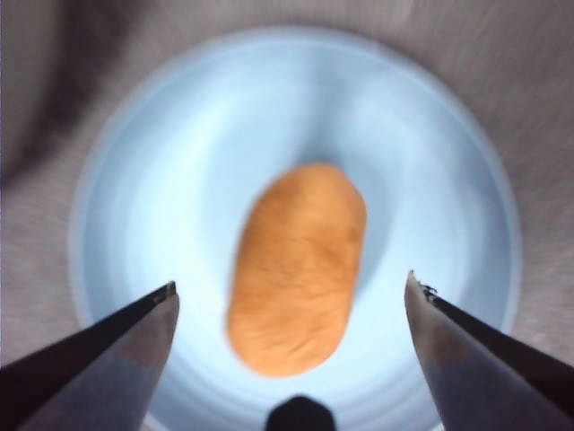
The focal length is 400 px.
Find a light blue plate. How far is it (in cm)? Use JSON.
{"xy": [179, 135], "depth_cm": 19.4}
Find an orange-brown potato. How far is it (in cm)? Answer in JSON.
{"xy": [298, 268], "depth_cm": 14.9}
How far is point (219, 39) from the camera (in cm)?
19.9
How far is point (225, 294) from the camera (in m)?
0.209
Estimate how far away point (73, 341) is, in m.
0.089
